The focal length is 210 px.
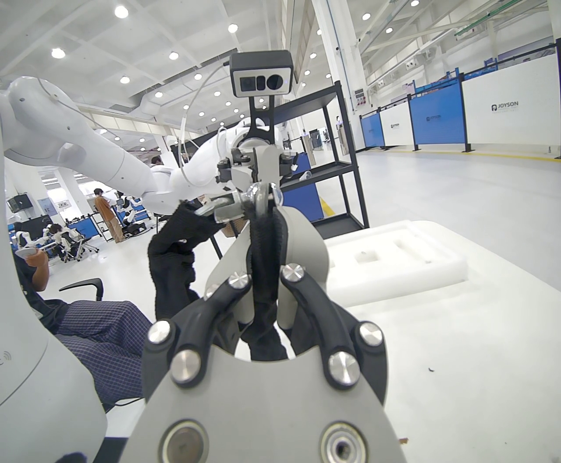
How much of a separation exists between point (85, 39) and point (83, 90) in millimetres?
1643

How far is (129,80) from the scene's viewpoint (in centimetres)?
521.7

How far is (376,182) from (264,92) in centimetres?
326.4

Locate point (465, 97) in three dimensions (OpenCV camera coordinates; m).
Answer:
(2.742, -1.734, 2.661)

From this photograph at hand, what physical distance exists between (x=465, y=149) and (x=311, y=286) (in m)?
4.21

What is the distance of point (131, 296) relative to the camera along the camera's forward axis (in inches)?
91.51

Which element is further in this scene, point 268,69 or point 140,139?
point 140,139

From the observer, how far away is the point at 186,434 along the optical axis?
0.150 ft

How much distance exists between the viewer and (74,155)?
0.40 meters

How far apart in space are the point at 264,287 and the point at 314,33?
624.6 centimetres

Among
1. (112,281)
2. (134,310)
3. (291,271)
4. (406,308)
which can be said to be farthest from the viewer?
(112,281)

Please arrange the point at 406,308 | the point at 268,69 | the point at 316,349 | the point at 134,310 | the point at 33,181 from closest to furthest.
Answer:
1. the point at 316,349
2. the point at 268,69
3. the point at 406,308
4. the point at 134,310
5. the point at 33,181

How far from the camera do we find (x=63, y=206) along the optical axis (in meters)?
5.88

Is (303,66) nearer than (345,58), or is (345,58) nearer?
(345,58)

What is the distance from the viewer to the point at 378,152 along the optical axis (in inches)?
199.16

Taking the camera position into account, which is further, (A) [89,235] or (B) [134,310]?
(A) [89,235]

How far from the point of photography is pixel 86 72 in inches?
174.31

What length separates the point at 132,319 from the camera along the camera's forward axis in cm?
88.1

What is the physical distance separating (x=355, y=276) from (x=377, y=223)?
1715 millimetres

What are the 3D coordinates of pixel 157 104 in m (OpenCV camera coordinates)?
(-3.389, -3.580, 6.295)

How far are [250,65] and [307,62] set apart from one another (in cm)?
672.5

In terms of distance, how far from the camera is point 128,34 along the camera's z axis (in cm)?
396.7

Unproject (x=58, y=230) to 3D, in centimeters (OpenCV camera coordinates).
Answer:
(-518.6, 20.7, 500.6)
